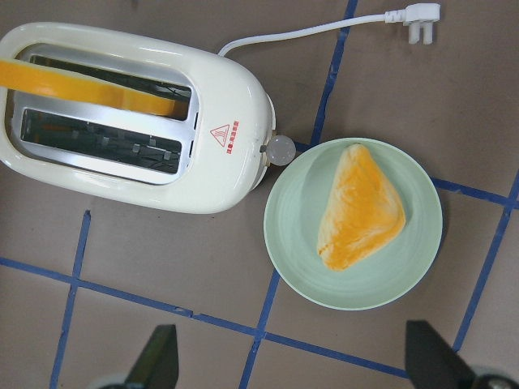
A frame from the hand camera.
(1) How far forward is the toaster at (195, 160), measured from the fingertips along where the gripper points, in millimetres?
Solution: approx. 138 mm
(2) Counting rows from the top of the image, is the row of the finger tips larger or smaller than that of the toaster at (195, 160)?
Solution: larger
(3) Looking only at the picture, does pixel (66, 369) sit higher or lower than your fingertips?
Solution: lower
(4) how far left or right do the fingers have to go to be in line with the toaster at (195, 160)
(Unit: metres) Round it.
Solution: left 0.06 m
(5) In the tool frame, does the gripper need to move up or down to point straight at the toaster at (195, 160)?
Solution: up
